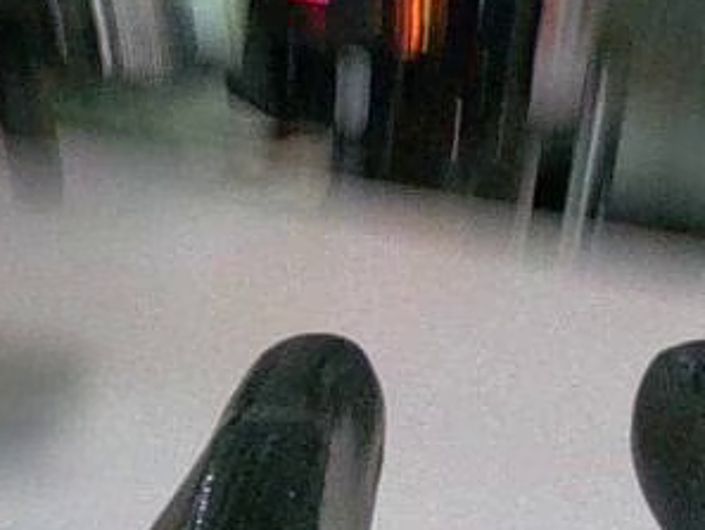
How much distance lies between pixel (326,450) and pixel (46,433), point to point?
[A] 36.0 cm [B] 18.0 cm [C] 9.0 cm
A
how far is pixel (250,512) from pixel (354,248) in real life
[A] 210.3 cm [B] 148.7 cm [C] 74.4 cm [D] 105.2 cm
C
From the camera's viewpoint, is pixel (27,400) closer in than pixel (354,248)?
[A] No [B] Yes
B
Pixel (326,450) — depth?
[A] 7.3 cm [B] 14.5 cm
A
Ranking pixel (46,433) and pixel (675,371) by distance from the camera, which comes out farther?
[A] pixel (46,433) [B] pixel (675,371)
A
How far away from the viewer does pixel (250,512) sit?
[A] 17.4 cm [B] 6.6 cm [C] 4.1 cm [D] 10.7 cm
B
